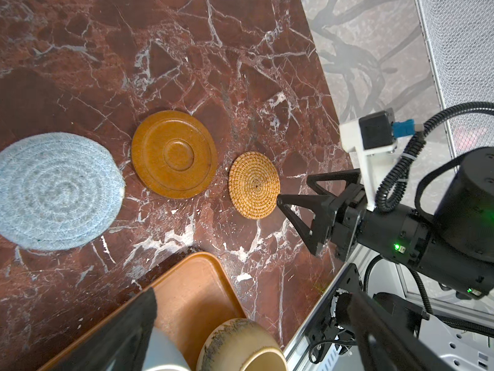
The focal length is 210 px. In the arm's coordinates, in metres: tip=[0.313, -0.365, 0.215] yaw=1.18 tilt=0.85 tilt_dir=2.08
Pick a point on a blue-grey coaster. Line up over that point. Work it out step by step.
Blue-grey coaster: at (52, 189)
Going straight down, the gripper lands at: (154, 253)
Gap right in the picture ≈ -0.097 m
Gap up in the picture ≈ 0.065 m
Picture right, in the arm's axes = (cos(yaw), sin(yaw)) = (cos(1.18), sin(1.18)) = (0.381, 0.925)
Picture up, in the arm's axes = (-sin(yaw), cos(yaw)) = (-0.925, 0.381)
Move = gap right × picture right + gap up × picture up = -0.097 × (0.381, 0.925) + 0.065 × (-0.925, 0.381) = (-0.097, -0.065) m
Goal = tip + move = (0.313, -0.365) + (-0.097, -0.065) = (0.216, -0.430) m
Distance to move = √((-0.097)² + (-0.065)²) = 0.117 m
Lined up to begin with (within 0.02 m)? 0.117 ≥ 0.02, so no
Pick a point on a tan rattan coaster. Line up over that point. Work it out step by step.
Tan rattan coaster: at (254, 183)
Going straight down, the gripper lands at: (154, 253)
Gap right in the picture ≈ 0.147 m
Gap up in the picture ≈ 0.094 m
Picture right, in the arm's axes = (cos(yaw), sin(yaw)) = (cos(1.18), sin(1.18)) = (0.381, 0.925)
Picture up, in the arm's axes = (-sin(yaw), cos(yaw)) = (-0.925, 0.381)
Move = gap right × picture right + gap up × picture up = 0.147 × (0.381, 0.925) + 0.094 × (-0.925, 0.381) = (-0.031, 0.172) m
Goal = tip + move = (0.313, -0.365) + (-0.031, 0.172) = (0.282, -0.193) m
Distance to move = √((-0.031)² + 0.172²) = 0.175 m
Lined up to begin with (within 0.02 m)? 0.175 ≥ 0.02, so no
